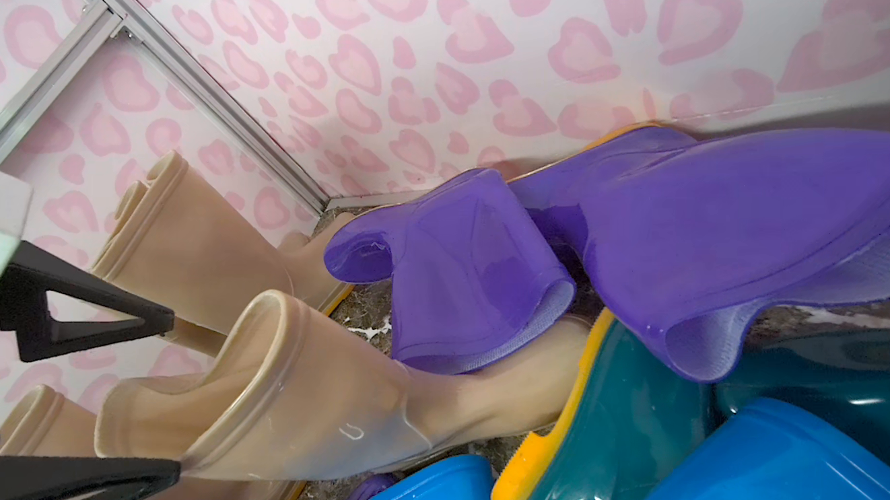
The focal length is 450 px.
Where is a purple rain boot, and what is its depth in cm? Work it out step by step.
Pixel: (484, 287)
Endpoints: (392, 315), (529, 219)
Apparent span = sqrt((529 - 392)^2 + (315 - 219)^2) = 167 px
Real span: about 15.3 cm
Depth = focal length * real span / apparent span = 450 * 15.3 / 167 = 41.2 cm
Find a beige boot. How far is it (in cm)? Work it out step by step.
Pixel: (183, 253)
Endpoints: (115, 224), (336, 305)
Apparent span = sqrt((336 - 115)^2 + (305 - 224)^2) = 235 px
Real span: about 27.2 cm
Depth = focal length * real span / apparent span = 450 * 27.2 / 235 = 52.1 cm
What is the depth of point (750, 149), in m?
0.268
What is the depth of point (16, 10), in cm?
55.6
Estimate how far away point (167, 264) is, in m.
0.475
